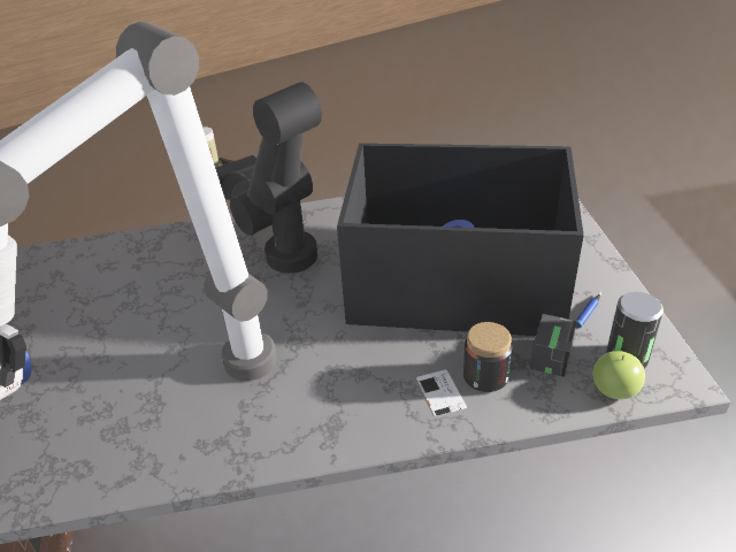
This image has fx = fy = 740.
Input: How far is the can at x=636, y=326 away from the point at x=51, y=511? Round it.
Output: about 3 feet
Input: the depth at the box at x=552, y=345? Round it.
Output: about 4 feet
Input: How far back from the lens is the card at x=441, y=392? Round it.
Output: about 4 feet
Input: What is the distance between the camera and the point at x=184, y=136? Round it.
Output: about 3 feet
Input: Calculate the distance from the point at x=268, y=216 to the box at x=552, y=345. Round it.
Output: about 2 feet
